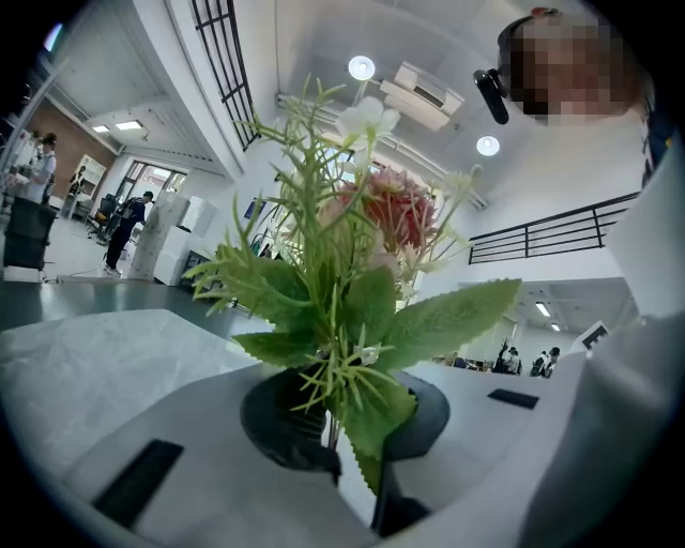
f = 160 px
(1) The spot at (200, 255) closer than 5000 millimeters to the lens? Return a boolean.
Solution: true
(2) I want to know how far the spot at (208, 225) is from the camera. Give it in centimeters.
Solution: about 274.4 centimeters
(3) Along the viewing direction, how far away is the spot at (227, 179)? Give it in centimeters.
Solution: about 285.1 centimeters
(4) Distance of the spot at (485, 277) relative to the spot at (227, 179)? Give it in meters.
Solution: about 6.518 meters
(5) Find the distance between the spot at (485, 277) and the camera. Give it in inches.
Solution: about 128.9 inches
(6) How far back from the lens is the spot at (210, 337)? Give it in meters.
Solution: about 0.505 meters
